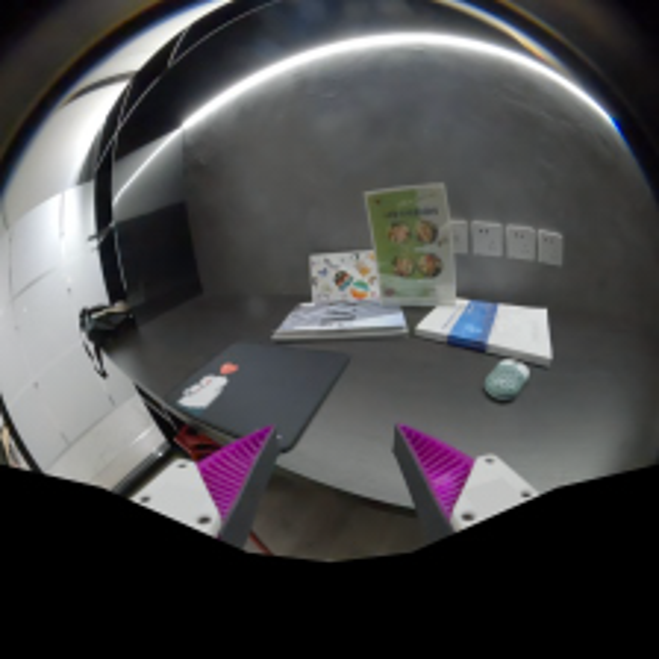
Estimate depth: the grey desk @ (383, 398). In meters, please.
0.364 m
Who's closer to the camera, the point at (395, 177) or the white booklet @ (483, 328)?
The white booklet @ (483, 328)
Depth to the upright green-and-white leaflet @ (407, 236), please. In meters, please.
0.598 m
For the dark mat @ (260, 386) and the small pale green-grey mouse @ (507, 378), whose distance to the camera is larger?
The dark mat
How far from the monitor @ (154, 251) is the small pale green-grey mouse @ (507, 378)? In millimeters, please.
1242 mm
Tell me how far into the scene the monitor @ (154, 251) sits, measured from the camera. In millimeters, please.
883 mm
